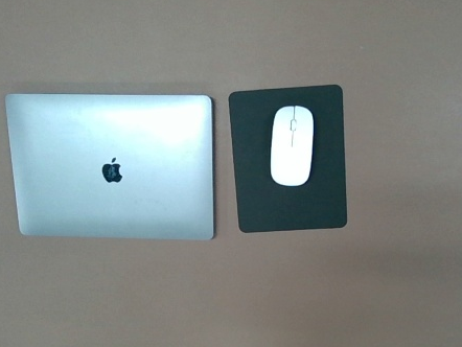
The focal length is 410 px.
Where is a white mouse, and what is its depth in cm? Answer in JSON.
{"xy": [294, 120], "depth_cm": 57.6}
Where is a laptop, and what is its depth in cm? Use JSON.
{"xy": [108, 166], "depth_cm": 60.1}
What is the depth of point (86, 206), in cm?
61.5
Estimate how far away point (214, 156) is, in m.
0.60
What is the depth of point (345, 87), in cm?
58.0
